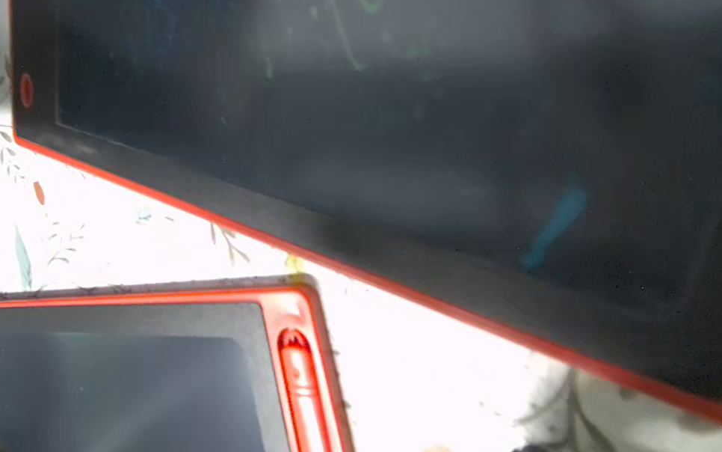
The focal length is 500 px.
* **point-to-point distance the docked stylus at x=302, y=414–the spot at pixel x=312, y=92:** 76 mm.
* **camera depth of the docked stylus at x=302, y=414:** 132 mm.
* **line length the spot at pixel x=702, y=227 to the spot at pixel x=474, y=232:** 34 mm.
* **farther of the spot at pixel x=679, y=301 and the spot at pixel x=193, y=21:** The spot at pixel x=193, y=21.
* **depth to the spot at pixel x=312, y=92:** 115 mm.
